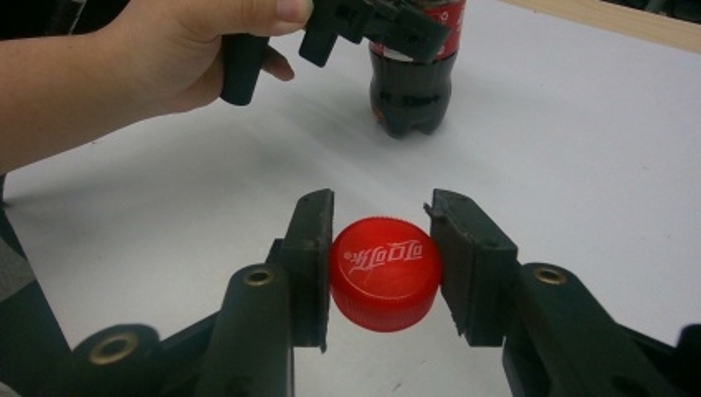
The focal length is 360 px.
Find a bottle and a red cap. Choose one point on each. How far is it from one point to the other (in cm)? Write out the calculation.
Bottle: pixel (409, 83), depth ≈ 24.4 cm
Red cap: pixel (384, 272), depth ≈ 8.6 cm
Offset across the image ≈ 10.1 cm
Depth offset = 24.4 - 8.6 = 15.8 cm
Straight-line distance = sqrt(offset across the image^2 + depth offset^2) = sqrt(10.1^2 + 15.8^2) = 18.8 cm
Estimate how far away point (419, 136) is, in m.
0.29
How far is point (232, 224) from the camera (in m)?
0.26
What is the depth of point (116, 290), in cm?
23.5
